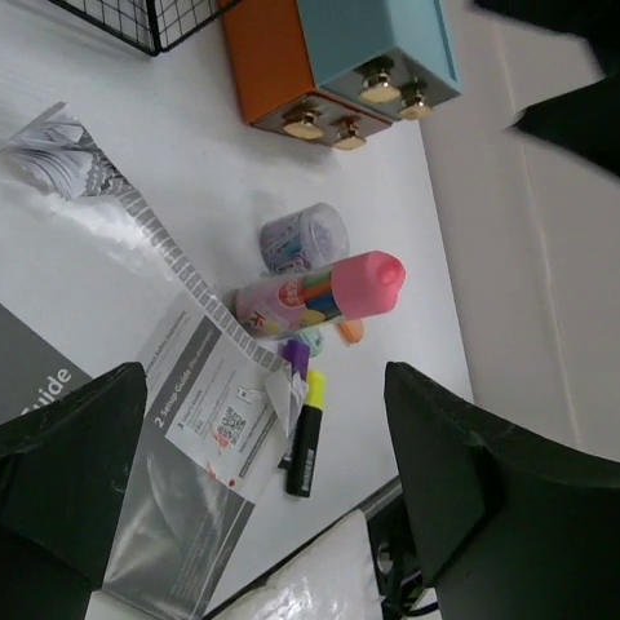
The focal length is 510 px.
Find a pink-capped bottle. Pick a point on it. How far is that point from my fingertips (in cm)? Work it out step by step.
Where the fingertips would meet: at (261, 372), depth ≈ 14.9 cm
Pink-capped bottle: at (357, 287), depth ≈ 32.7 cm
Forward = object depth - fingertip depth = 32.7 - 14.9 = 17.8 cm
Right of the fingertips ≈ 5.5 cm
Down from the fingertips ≈ -3.5 cm
Distance = sqrt(forward^2 + right^2 + down^2) = sqrt(17.8^2 + 5.5^2 + (-3.5)^2) = 19.0 cm
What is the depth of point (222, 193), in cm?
41.0
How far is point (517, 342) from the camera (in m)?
0.776
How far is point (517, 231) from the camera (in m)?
0.768
